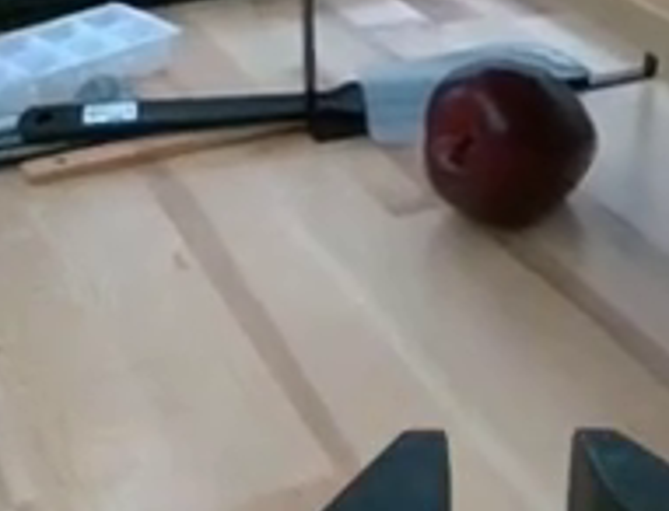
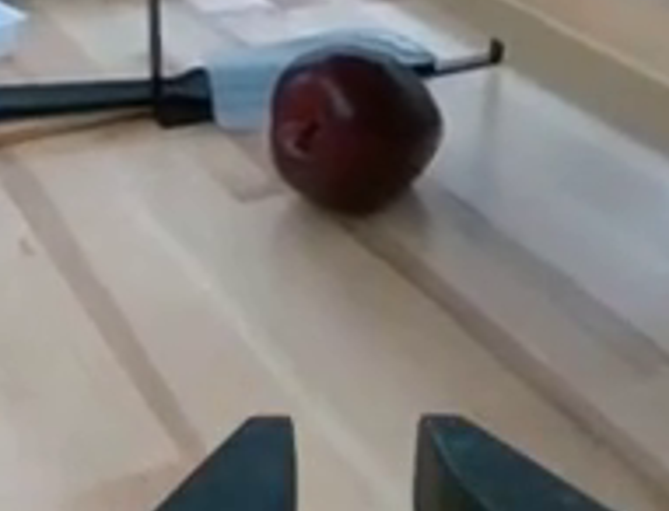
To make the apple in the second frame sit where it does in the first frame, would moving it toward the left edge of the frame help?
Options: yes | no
no
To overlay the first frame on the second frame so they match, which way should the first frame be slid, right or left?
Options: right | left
left
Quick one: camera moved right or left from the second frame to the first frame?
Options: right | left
left
